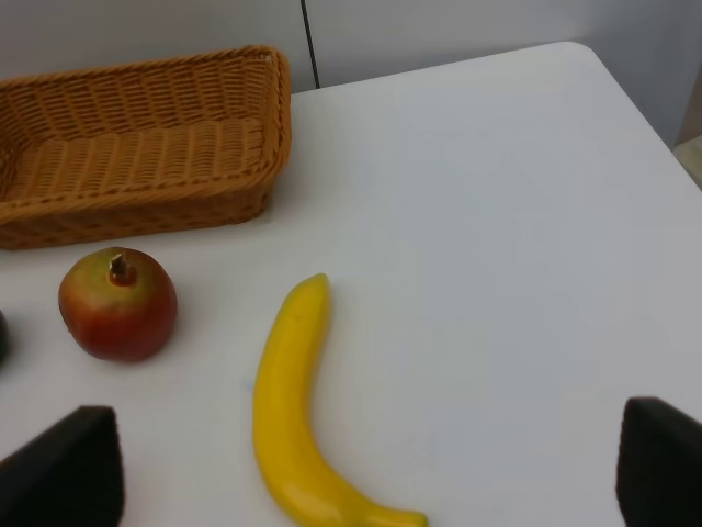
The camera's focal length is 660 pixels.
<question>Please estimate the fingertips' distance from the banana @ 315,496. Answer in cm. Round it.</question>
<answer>roughly 25 centimetres</answer>
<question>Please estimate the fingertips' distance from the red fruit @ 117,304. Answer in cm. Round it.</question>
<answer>roughly 33 centimetres</answer>
